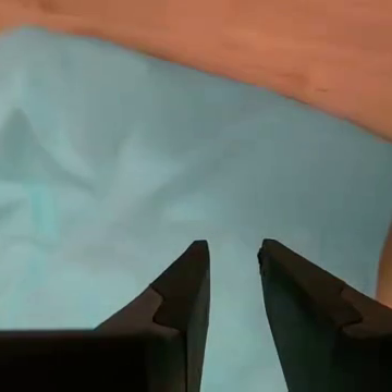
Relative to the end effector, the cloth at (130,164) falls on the left.
